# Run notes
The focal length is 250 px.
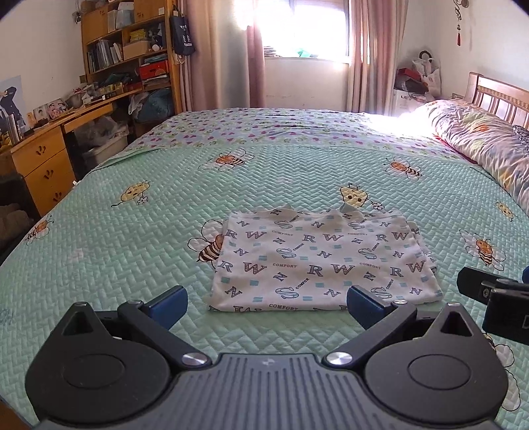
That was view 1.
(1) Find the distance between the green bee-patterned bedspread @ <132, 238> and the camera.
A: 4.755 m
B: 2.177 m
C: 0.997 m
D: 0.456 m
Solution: D
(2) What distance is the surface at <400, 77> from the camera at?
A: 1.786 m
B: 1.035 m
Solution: A
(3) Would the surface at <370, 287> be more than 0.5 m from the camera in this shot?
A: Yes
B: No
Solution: B
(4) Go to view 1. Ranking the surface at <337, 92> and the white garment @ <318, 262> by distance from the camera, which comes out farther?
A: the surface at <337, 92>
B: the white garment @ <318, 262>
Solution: A
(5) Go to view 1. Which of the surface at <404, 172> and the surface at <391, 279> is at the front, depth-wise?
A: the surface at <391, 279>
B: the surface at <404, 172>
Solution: A
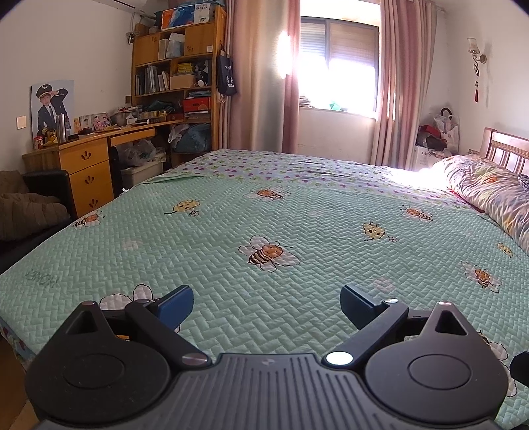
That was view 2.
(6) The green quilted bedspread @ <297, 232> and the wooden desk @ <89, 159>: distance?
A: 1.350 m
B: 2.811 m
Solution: A
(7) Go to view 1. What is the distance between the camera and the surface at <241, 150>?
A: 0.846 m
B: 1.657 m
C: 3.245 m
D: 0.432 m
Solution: A
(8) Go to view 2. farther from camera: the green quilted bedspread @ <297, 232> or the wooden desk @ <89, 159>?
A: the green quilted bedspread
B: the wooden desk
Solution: B
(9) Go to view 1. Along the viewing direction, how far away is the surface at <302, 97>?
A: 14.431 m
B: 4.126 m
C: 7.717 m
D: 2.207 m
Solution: D
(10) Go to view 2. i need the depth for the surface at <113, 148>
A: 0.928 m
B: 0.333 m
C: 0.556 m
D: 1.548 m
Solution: D
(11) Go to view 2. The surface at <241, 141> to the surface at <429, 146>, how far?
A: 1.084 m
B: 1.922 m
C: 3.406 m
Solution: B
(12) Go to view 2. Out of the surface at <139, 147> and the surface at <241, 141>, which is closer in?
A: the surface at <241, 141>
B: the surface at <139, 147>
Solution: B
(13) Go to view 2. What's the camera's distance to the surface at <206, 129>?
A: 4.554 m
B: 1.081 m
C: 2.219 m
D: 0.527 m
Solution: C
